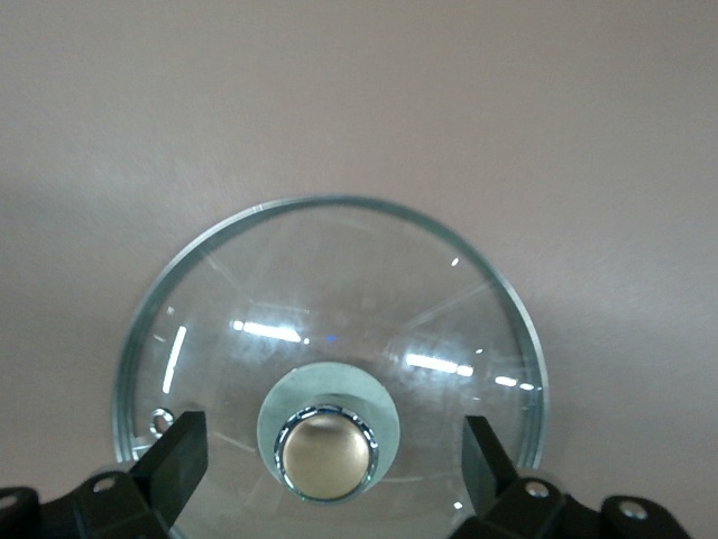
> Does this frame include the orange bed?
nope
